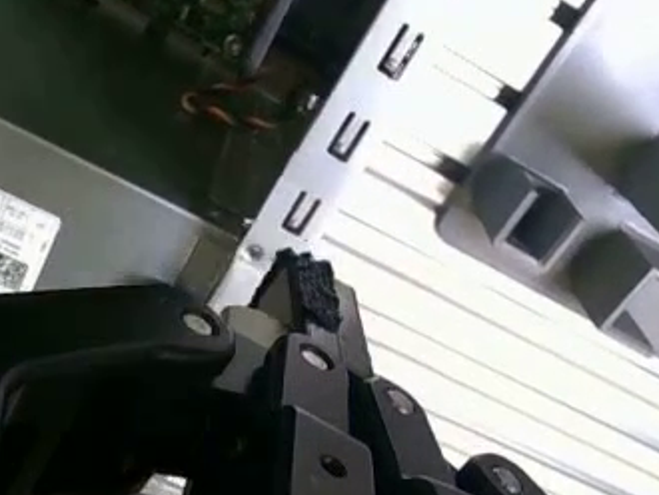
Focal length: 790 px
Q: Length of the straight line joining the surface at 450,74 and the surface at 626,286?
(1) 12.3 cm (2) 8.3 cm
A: 1
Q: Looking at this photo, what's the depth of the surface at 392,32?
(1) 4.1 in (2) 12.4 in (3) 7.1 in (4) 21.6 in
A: 3
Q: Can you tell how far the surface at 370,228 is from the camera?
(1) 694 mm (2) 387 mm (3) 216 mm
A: 2
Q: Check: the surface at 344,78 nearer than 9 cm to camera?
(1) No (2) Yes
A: 1
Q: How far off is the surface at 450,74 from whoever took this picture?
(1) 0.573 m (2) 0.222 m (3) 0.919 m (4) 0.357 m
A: 4
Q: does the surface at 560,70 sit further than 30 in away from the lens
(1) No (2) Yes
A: 1
